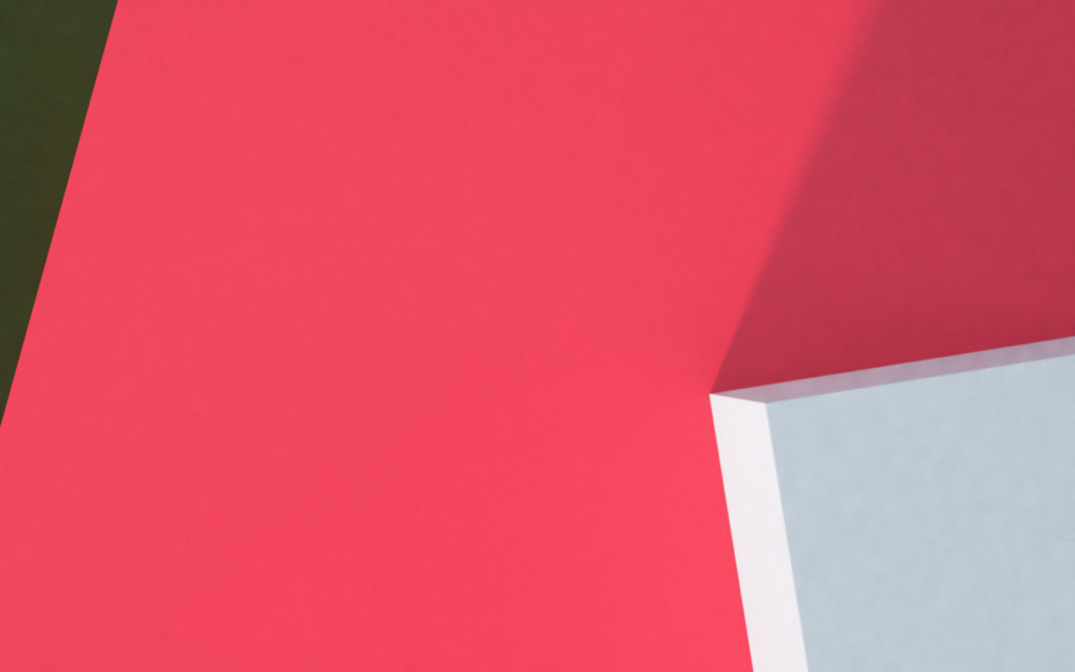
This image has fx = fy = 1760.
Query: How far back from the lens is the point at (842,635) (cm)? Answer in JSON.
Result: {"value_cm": 14.4}
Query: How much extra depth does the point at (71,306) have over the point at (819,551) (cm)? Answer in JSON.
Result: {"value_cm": 4.7}
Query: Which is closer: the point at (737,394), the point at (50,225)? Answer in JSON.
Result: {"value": "point at (737,394)"}
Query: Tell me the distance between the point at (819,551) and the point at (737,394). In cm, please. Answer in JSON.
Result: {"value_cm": 3.4}
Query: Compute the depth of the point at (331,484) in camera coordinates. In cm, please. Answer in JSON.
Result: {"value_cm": 19.1}
